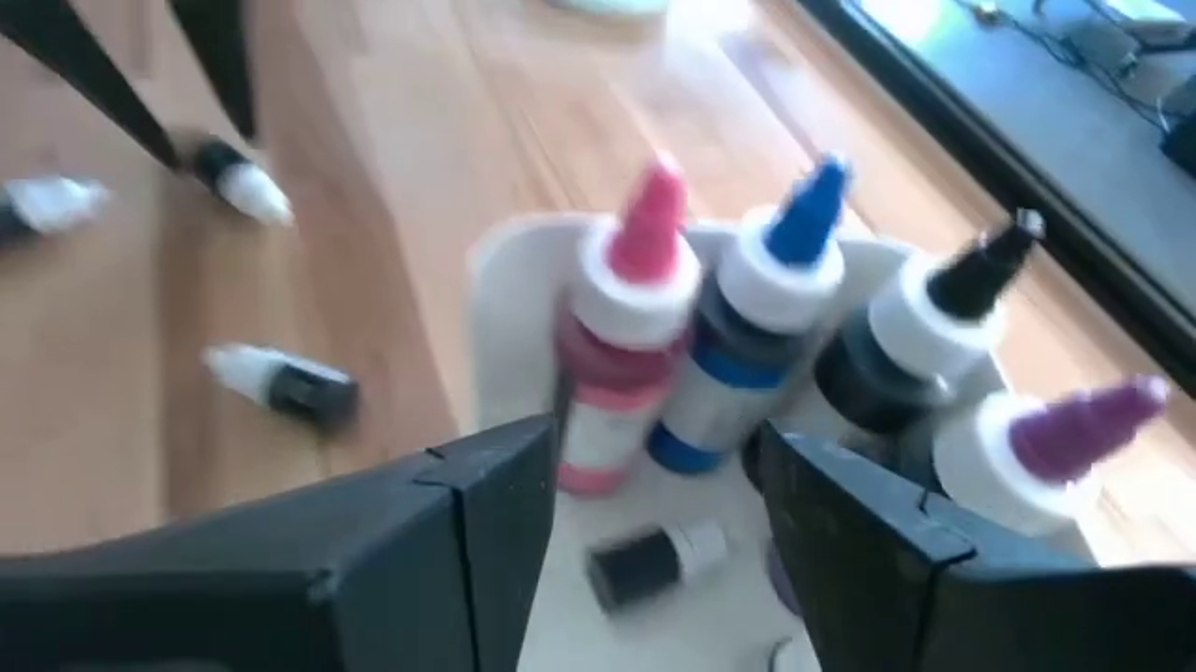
Of the white cap @ x=937, y=344 and the white tray @ x=707, y=628, the one in front from the camera's view is the white cap.
A ruler laid along the small dark bottle @ x=301, y=389 would read about 2.1 in.
The true width of the small dark bottle @ x=301, y=389 is 0.7 in.
